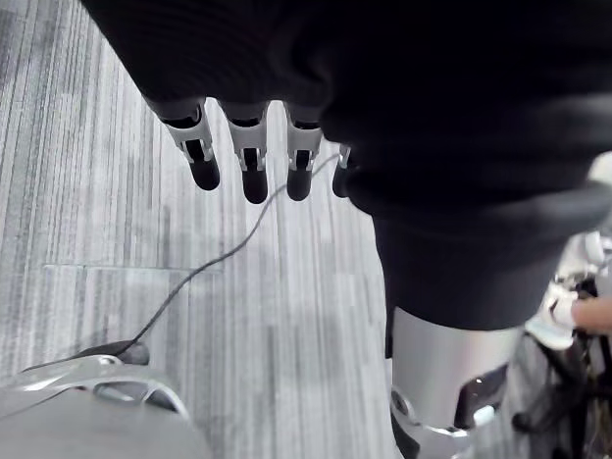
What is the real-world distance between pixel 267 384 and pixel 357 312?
289 millimetres

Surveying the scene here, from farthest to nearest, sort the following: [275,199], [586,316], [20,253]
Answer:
[586,316] → [275,199] → [20,253]

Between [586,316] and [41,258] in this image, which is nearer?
[41,258]

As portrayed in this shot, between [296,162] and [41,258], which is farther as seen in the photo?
[41,258]

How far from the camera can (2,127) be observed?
1.700 feet

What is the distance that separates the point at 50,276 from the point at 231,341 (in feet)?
1.09

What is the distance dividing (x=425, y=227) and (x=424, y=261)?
0.01 metres

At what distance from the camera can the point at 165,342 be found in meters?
0.56

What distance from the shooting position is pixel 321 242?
30.41 inches

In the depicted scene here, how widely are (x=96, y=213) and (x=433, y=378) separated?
0.63 meters

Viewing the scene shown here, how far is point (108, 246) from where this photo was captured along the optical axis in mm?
551

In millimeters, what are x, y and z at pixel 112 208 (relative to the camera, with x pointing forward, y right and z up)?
(568, -362, 39)

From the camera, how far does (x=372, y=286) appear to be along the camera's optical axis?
32.34 inches

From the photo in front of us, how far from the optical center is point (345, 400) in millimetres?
712

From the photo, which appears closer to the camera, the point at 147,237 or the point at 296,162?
the point at 296,162

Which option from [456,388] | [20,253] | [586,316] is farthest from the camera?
[586,316]

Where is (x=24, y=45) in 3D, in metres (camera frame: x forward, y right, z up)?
(0.559, -0.520, 0.339)

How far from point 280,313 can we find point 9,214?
1.683 feet

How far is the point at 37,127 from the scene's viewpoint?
1.780ft

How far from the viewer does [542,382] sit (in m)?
1.13

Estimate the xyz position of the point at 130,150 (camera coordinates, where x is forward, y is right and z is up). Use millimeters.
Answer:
(606, -348, 157)

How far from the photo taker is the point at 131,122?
0.62m

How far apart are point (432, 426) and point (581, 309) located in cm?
134.9
